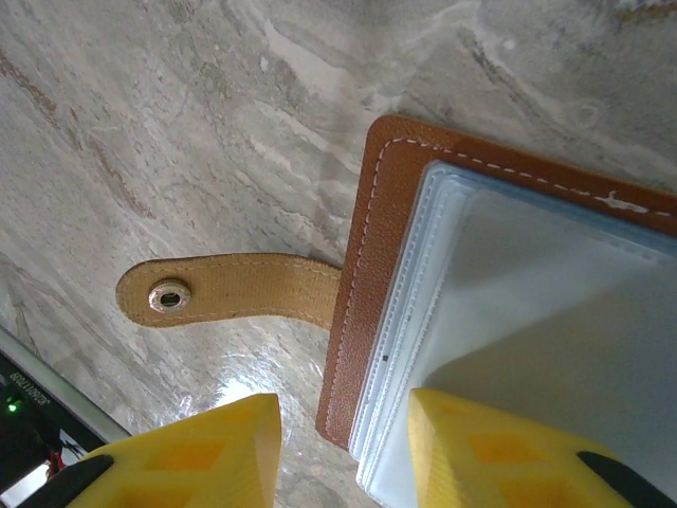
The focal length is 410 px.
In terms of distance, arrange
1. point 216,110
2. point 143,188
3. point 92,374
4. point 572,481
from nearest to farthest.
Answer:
point 572,481 < point 216,110 < point 143,188 < point 92,374

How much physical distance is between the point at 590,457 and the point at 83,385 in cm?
28.3

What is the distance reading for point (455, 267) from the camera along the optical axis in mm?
79

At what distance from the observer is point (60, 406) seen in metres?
0.292

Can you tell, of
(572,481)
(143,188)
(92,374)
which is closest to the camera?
(572,481)

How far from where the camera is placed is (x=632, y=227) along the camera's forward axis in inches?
2.56

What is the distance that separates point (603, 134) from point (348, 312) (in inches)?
2.60

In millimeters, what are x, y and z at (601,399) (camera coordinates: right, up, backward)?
(47, -26, -73)

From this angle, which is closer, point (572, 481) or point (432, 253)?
point (572, 481)

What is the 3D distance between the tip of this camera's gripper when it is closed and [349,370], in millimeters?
19

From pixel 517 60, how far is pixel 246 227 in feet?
0.263

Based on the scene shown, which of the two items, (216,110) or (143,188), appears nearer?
(216,110)

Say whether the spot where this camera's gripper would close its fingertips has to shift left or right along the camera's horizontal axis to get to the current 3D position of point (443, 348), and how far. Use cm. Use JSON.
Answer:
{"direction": "right", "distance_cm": 2.1}

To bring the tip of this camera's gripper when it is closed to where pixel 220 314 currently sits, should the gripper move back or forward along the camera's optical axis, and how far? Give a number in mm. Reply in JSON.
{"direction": "forward", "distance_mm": 19}

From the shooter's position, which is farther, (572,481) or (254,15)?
(254,15)

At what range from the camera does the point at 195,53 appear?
10.4cm

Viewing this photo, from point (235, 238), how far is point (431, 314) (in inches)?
2.60

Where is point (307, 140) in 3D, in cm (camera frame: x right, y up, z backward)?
(-0.8, 2.7, -9.7)

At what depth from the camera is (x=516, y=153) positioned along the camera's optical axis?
7.2cm

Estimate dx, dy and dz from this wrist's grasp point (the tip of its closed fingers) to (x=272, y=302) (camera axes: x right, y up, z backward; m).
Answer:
(-0.020, 0.022, -0.023)

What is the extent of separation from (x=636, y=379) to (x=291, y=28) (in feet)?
0.309

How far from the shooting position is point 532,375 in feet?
0.257

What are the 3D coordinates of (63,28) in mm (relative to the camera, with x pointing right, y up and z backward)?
(-85, 70, -127)

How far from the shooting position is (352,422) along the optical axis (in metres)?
0.119

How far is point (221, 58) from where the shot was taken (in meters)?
0.100

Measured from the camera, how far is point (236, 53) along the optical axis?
9.8 cm

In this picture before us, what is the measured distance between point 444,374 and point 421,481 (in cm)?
2.2
